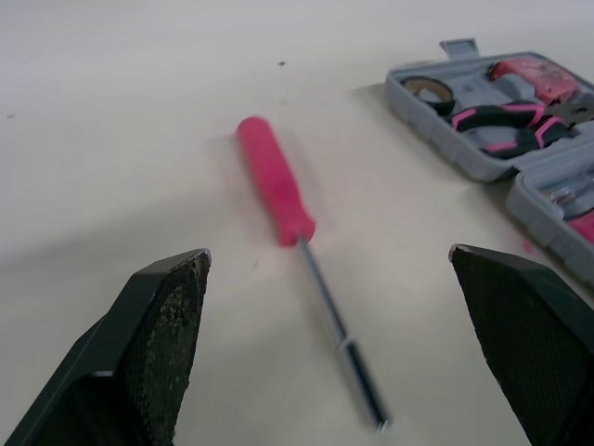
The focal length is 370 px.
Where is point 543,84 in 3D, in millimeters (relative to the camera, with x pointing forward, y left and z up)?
(299, -200, 117)

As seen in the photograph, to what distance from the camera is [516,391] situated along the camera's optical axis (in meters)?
0.074

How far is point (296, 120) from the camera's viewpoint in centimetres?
24.4

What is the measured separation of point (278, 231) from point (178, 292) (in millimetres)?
107

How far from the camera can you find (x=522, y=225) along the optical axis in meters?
0.213

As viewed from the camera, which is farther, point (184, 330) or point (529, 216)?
point (529, 216)

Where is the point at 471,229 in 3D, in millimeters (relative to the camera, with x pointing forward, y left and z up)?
(203, -95, -3)

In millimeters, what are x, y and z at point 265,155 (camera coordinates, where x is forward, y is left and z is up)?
(201, 19, 38)

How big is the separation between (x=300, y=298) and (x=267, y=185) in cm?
6.2

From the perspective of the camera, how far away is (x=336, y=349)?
0.147 m

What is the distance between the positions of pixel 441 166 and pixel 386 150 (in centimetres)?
3.7

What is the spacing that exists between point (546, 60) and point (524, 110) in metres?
0.113

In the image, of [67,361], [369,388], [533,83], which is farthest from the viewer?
[533,83]

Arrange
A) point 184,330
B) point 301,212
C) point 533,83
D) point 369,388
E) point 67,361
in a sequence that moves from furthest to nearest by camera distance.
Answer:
1. point 533,83
2. point 301,212
3. point 369,388
4. point 184,330
5. point 67,361

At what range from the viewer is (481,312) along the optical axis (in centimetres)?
8.7

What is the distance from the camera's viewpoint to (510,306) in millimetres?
76

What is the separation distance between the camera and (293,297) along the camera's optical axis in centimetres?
16.1

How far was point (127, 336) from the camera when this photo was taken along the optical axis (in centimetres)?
5.9

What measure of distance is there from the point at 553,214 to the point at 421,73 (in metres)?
0.145

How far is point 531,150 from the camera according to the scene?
9.10 inches

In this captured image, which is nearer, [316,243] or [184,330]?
[184,330]

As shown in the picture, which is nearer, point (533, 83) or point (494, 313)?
point (494, 313)

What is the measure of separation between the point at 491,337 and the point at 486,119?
21.5 centimetres
